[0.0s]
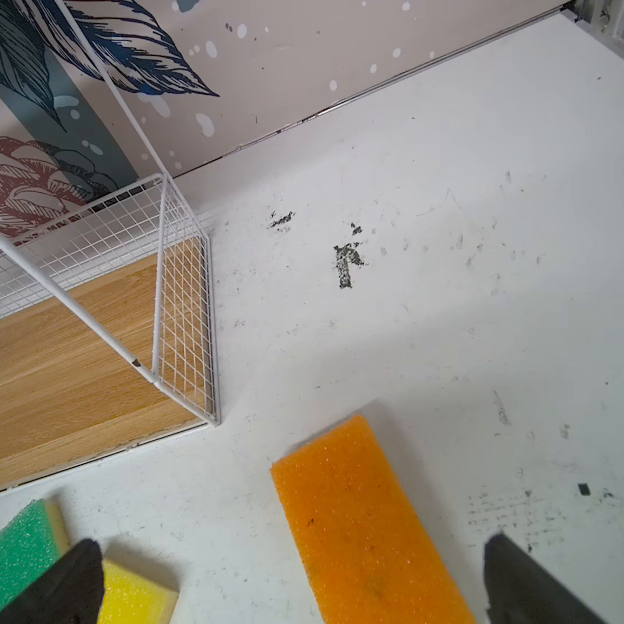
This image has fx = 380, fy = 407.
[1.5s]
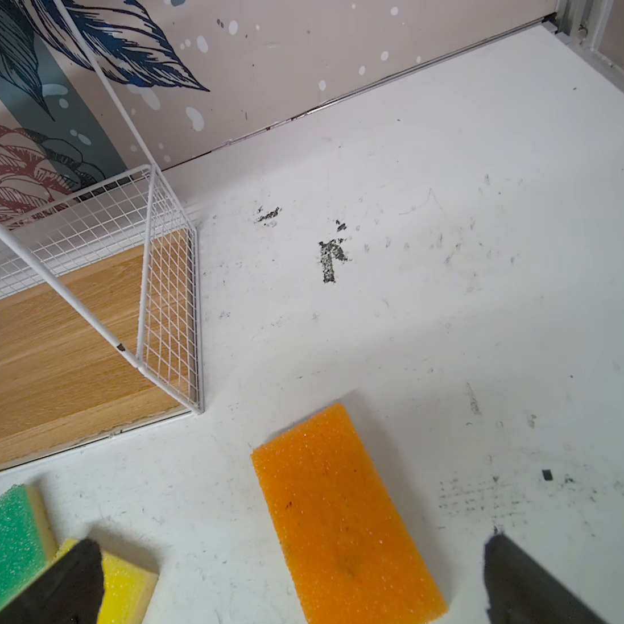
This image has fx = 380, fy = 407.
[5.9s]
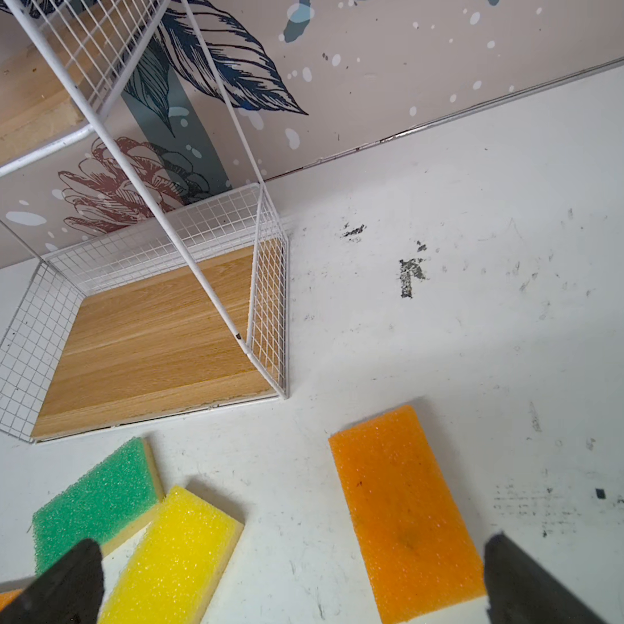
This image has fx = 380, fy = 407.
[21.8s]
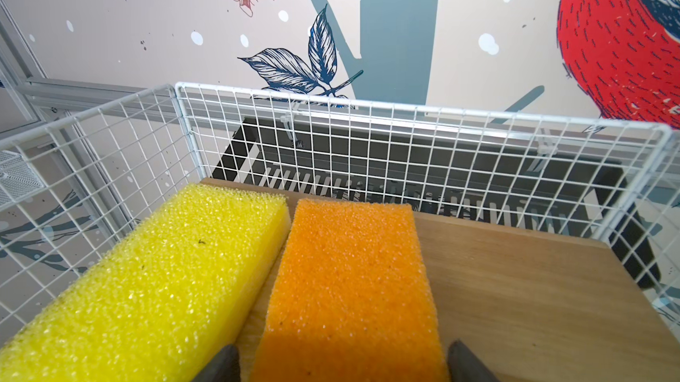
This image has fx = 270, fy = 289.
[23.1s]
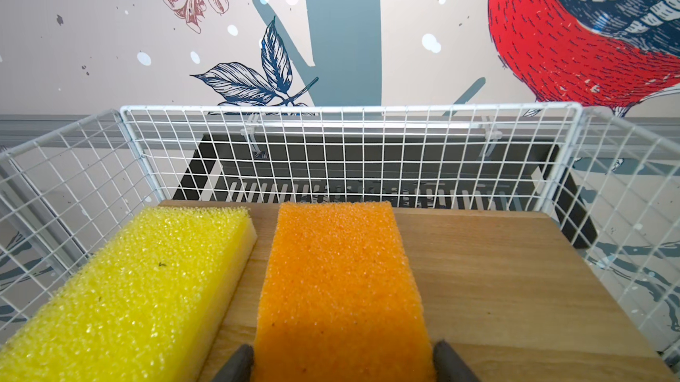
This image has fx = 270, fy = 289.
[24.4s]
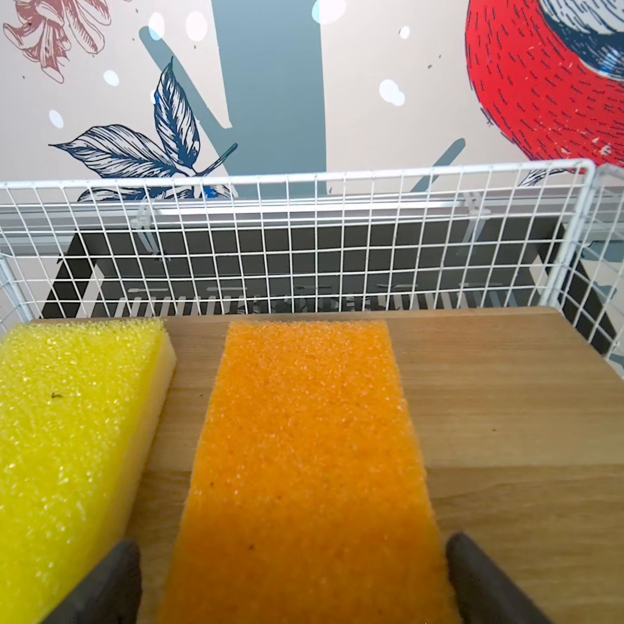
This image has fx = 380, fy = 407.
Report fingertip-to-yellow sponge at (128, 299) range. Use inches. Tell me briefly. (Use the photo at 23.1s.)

My estimate: 3.8in.

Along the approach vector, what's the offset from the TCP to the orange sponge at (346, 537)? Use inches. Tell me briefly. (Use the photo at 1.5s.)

Estimated 3.2in.

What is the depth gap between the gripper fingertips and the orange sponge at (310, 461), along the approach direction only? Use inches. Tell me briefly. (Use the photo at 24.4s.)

Approximately 1.0in.

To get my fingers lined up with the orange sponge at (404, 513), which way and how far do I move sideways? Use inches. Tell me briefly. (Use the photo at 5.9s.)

3.0in right, approximately.

